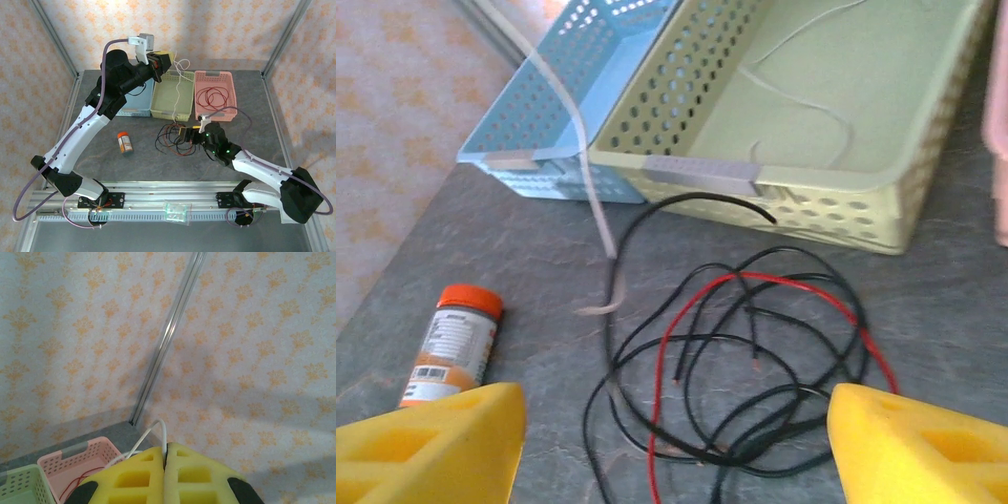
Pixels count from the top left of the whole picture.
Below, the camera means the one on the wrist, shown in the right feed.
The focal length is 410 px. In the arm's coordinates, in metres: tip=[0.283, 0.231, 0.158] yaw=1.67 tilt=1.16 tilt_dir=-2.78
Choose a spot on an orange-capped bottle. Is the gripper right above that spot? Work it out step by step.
Orange-capped bottle: pixel (454, 341)
Where the gripper would land: (829, 476)
Offset right in the image ≈ -0.259 m
Offset up in the image ≈ 0.106 m
Image right, in the arm's axes = (cos(yaw), sin(yaw)) = (cos(1.67), sin(1.67)) = (-0.099, 0.995)
Image up, in the arm's axes = (-sin(yaw), cos(yaw)) = (-0.995, -0.099)
Move = offset right × image right + offset up × image up = -0.259 × (-0.099, 0.995) + 0.106 × (-0.995, -0.099) = (-0.080, -0.268) m
Target = tip + move = (0.283, 0.231) + (-0.080, -0.268) = (0.203, -0.037) m
Length of the move = √((-0.080)² + (-0.268)²) = 0.280 m
Lined up (within 0.02 m)? 0.280 ≥ 0.02, so no
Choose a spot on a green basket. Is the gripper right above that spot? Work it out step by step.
Green basket: pixel (703, 177)
Where the gripper would land: (829, 476)
Offset right in the image ≈ -0.017 m
Offset up in the image ≈ 0.134 m
Image right, in the arm's axes = (cos(yaw), sin(yaw)) = (cos(1.67), sin(1.67)) = (-0.099, 0.995)
Image up, in the arm's axes = (-sin(yaw), cos(yaw)) = (-0.995, -0.099)
Move = offset right × image right + offset up × image up = -0.017 × (-0.099, 0.995) + 0.134 × (-0.995, -0.099) = (-0.132, -0.030) m
Target = tip + move = (0.283, 0.231) + (-0.132, -0.030) = (0.151, 0.201) m
Length of the move = √((-0.132)² + (-0.030)²) = 0.135 m
Lined up (within 0.02 m)? 0.135 ≥ 0.02, so no
